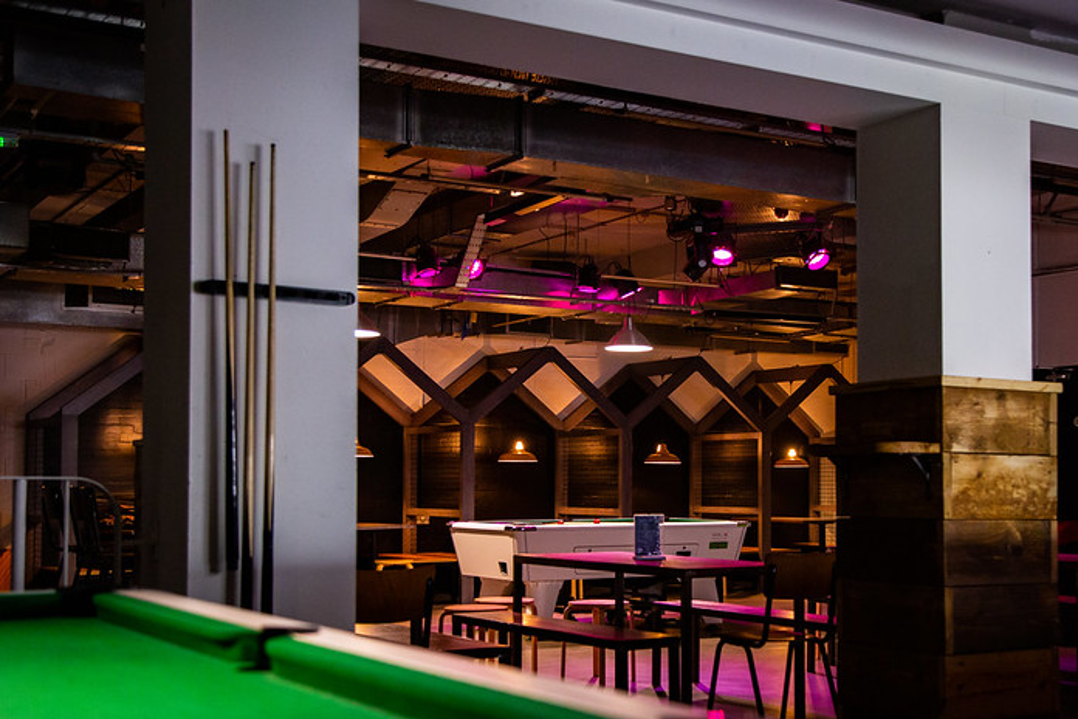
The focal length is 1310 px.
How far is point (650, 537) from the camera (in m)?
7.21
